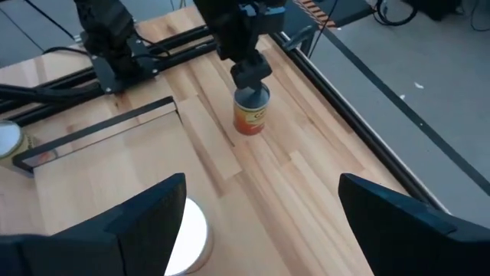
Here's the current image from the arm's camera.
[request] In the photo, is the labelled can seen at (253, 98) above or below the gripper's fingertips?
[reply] Above
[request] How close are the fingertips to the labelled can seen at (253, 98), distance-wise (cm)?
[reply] About 34.3 centimetres
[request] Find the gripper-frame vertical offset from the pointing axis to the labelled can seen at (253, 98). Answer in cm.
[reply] 3.1 centimetres down
